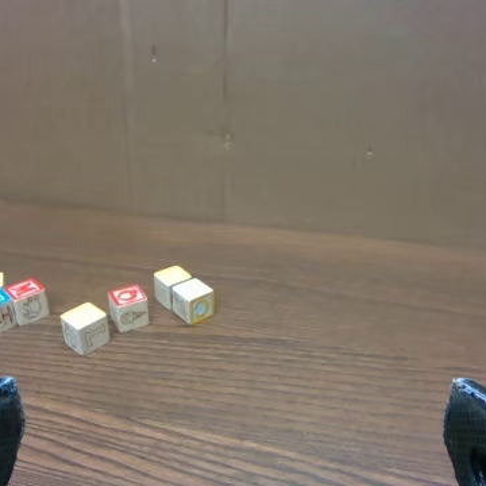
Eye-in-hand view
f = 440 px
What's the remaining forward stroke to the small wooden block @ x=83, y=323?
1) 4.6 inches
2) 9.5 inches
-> 2
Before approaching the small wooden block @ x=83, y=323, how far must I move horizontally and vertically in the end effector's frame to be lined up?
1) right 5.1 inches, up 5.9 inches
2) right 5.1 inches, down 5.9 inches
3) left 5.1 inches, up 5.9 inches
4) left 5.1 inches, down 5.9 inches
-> 4
